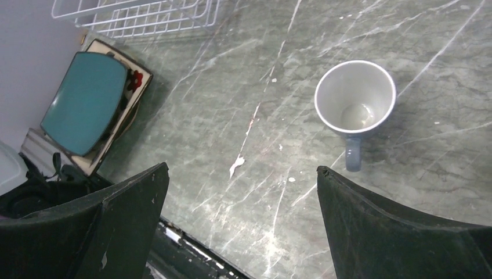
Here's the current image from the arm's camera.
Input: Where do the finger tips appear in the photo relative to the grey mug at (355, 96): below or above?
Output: below
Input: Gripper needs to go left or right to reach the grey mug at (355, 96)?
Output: right
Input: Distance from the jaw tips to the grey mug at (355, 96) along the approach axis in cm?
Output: 14.0
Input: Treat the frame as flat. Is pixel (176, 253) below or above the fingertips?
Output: below
